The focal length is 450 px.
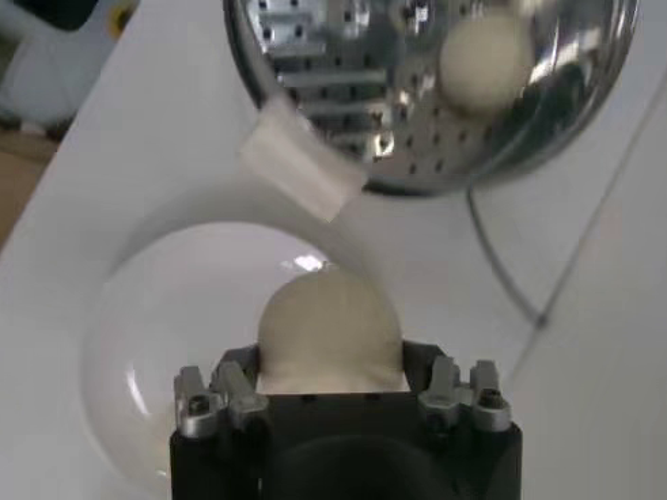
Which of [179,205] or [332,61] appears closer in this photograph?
[332,61]

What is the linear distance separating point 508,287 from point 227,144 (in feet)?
1.266

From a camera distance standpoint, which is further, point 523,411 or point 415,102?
point 523,411

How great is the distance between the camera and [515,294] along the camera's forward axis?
0.578m

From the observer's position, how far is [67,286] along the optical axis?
45.6 cm

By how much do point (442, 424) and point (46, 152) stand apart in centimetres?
124.2

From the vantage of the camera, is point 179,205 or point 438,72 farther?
point 179,205

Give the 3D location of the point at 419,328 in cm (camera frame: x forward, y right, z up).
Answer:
(55.2, 10.5, -9.6)

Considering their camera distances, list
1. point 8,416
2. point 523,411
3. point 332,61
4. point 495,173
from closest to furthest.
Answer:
point 495,173 < point 332,61 < point 8,416 < point 523,411

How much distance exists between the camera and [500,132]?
395mm

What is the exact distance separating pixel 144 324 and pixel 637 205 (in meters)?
0.613

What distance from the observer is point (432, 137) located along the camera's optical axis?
15.08 inches

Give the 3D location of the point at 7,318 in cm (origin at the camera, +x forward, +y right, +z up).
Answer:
(44.3, -33.4, -7.0)

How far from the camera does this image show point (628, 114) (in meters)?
0.604

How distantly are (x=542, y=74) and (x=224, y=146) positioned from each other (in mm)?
315

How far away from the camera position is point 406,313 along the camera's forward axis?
0.547 m

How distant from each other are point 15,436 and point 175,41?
448mm

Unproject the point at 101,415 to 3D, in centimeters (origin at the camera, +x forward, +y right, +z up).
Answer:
(45.2, -24.2, -17.1)

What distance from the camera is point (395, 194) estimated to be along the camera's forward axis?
0.363m

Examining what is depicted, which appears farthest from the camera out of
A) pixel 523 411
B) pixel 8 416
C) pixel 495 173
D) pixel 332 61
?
pixel 523 411

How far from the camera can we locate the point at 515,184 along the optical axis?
22.48 inches

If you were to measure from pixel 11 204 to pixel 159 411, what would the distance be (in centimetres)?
93.7

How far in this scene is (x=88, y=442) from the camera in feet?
1.538
